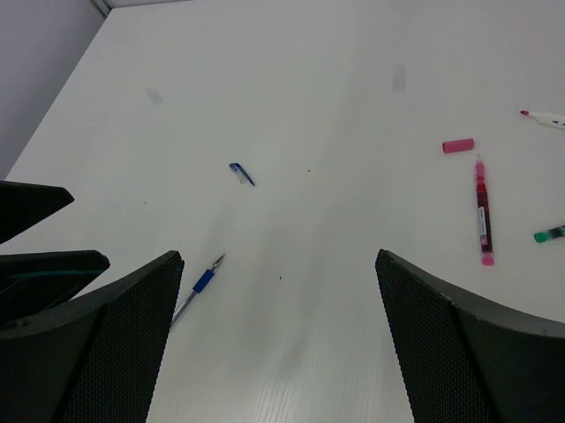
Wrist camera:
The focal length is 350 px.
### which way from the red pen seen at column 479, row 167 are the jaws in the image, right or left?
left

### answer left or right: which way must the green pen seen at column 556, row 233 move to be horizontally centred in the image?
left

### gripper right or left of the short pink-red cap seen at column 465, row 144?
left

